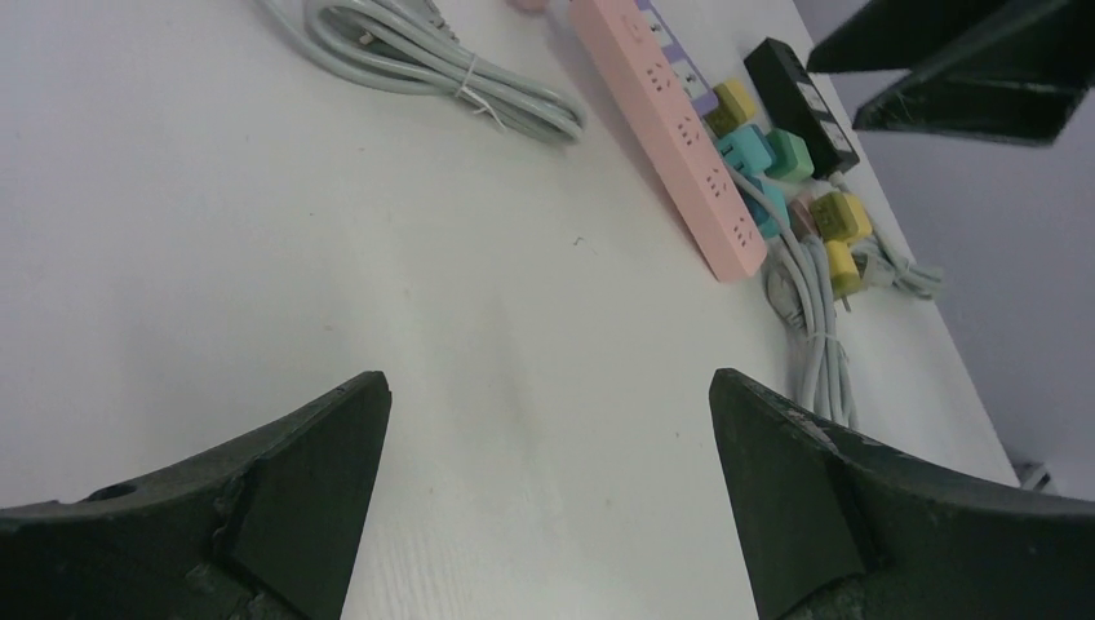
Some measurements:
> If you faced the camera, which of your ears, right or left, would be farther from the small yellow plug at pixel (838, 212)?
right
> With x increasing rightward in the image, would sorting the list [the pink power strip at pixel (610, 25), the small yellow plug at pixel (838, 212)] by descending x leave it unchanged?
no
